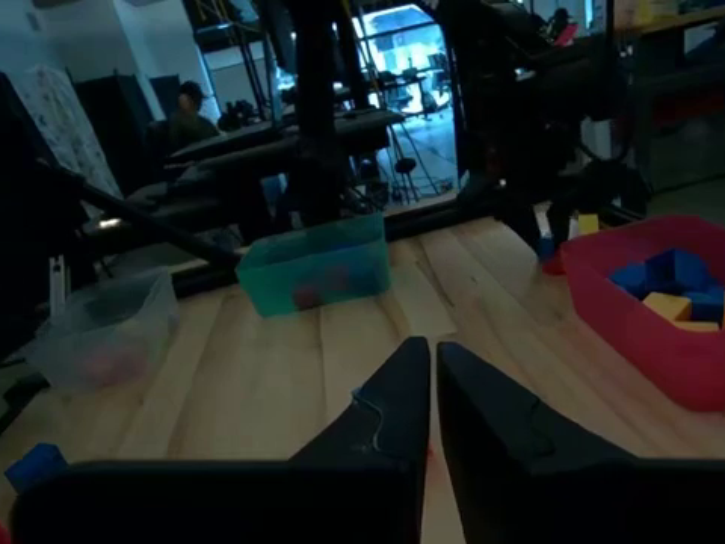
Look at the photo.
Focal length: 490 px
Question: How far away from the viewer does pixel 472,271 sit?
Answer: 23in

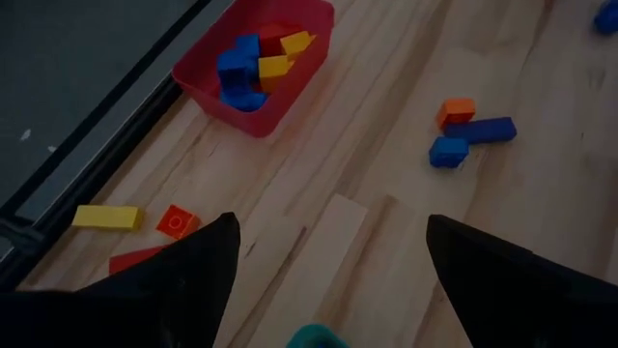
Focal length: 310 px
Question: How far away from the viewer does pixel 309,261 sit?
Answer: 13in

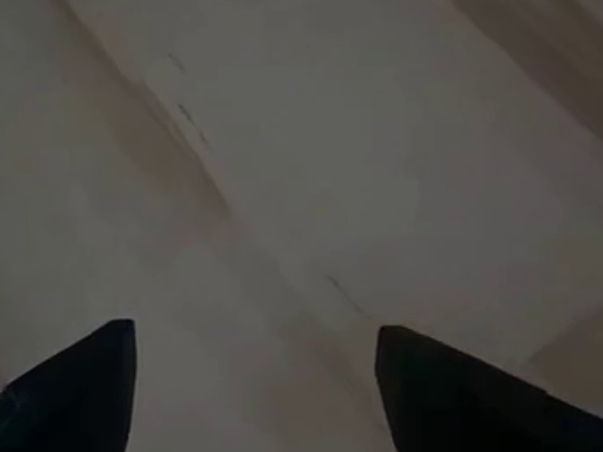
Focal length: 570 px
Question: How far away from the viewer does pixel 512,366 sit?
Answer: 8in

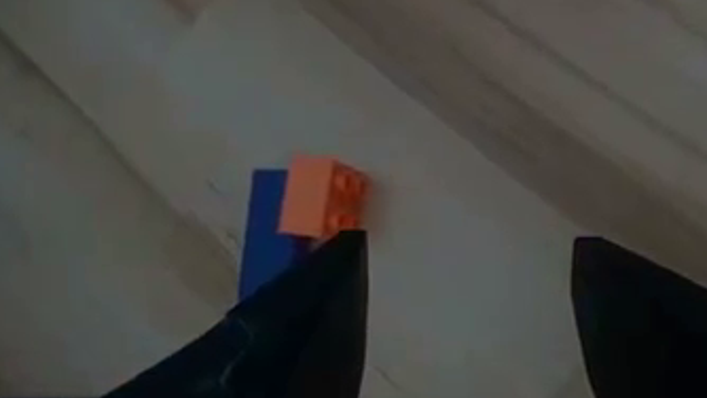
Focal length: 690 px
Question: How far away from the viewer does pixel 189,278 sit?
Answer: 13in

